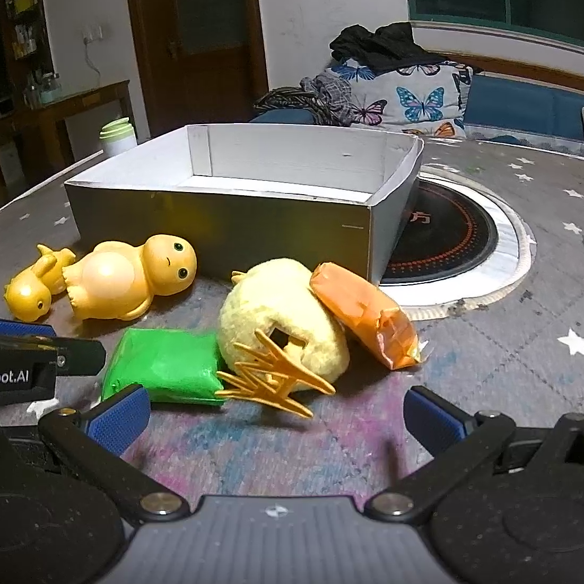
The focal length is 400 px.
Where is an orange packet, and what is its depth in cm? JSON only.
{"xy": [361, 318], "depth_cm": 16.4}
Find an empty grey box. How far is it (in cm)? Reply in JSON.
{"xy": [234, 223], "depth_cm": 24.6}
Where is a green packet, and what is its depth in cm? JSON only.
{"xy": [165, 366], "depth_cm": 18.7}
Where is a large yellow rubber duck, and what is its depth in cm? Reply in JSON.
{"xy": [128, 281], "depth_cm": 24.2}
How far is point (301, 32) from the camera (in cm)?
175.7
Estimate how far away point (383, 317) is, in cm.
15.6
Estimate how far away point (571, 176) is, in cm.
42.5
